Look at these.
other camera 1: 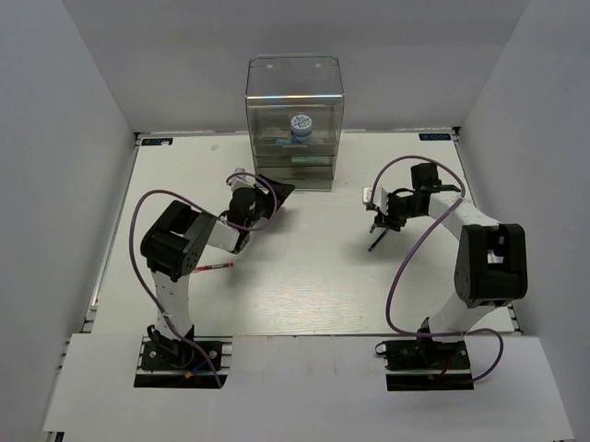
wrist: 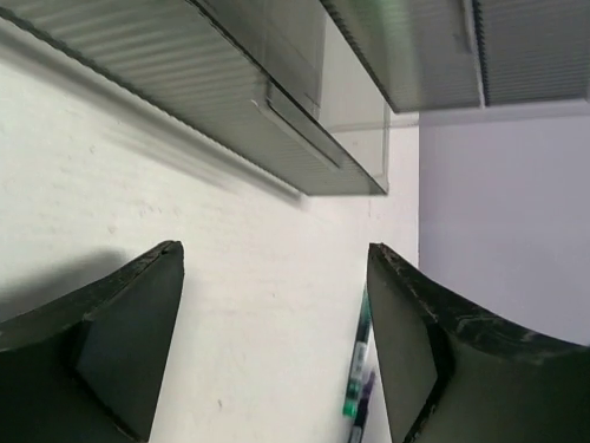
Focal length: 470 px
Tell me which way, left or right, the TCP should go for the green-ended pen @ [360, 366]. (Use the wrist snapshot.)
right
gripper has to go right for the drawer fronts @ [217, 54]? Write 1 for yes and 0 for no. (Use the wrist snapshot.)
0
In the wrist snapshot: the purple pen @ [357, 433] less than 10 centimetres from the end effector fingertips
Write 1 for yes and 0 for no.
0
